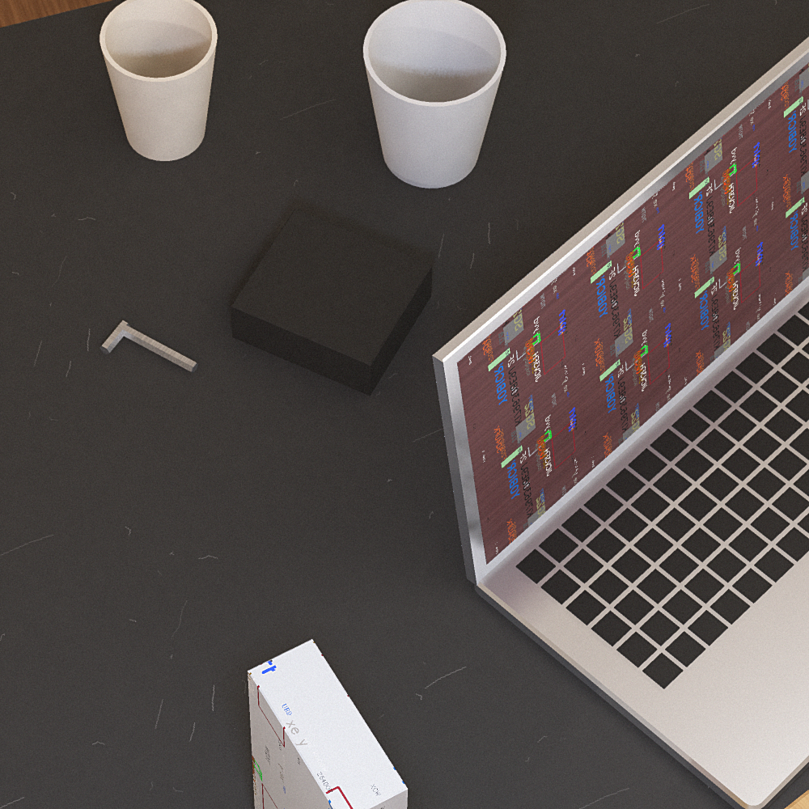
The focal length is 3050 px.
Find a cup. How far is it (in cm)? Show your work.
Position in the image: (433, 71)
Endpoints: (371, 94), (495, 94)
Apparent size = 495 - 371 = 124 px
Real size: about 7.4 cm
Distance from the camera = focal length * real size / apparent size = 3050 * 7.4 / 124 = 182.0 cm
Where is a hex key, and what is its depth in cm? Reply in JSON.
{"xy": [146, 343], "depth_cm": 180.0}
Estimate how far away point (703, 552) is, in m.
1.72
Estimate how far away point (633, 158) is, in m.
1.89
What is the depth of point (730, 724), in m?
1.66
